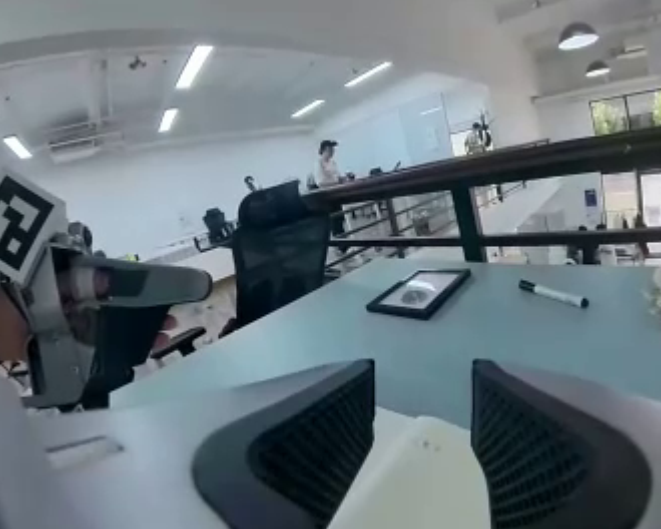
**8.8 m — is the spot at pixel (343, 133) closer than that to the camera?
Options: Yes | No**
Yes

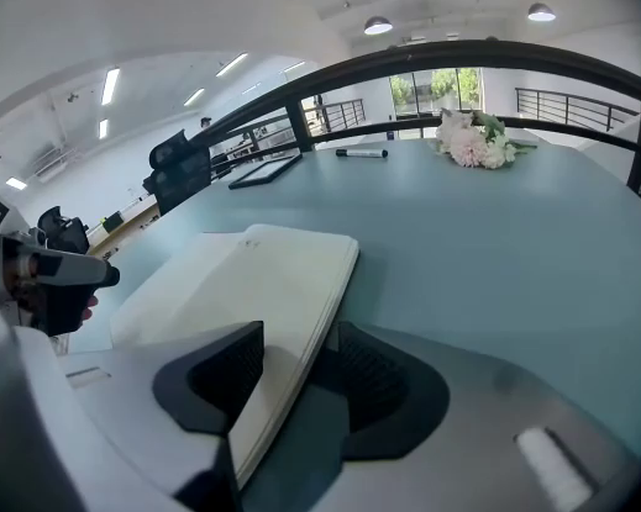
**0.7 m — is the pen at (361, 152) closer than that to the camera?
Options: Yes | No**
Yes

